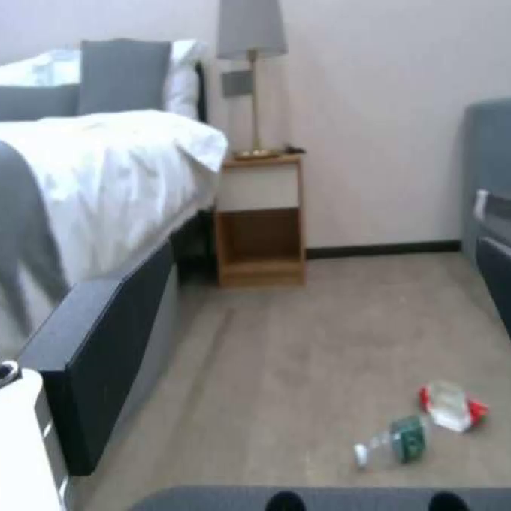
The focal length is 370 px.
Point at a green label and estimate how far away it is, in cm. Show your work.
Location: (408, 430)
Edges: (392, 442), (423, 437)
Size in the image = √((423 − 392)² + (442 − 437)²) = 31 px
Real size ≈ 6.6 cm
Depth = focal length × real size / size in the image = 370 × 6.6 / 31 = 78.8 cm
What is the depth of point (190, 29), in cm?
184.3
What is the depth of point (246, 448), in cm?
84.4
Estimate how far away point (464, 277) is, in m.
1.656
